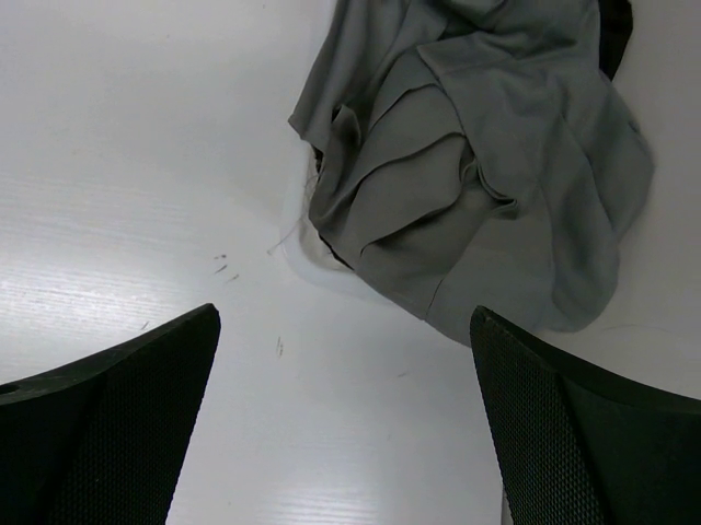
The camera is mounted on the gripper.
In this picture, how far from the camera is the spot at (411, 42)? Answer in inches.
About 16.1 in.

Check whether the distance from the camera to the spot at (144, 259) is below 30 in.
Yep.

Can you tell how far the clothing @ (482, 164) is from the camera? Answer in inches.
About 15.1 in.

